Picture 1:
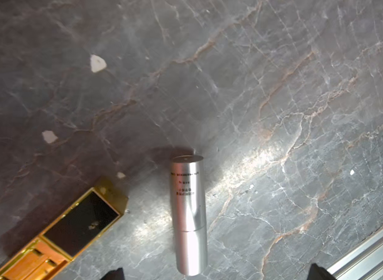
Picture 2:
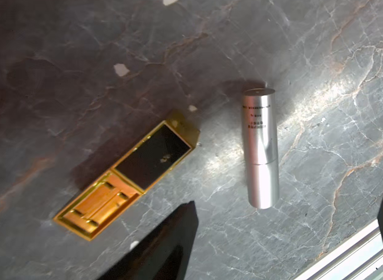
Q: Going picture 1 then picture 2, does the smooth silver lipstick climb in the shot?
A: Yes
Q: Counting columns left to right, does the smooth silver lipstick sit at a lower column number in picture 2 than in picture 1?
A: No
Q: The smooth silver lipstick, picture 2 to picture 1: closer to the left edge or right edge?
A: Left edge
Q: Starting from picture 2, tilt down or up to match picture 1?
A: Up
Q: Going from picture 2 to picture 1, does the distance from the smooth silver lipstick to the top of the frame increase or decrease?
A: Increase
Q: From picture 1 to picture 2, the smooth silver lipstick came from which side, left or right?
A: Left
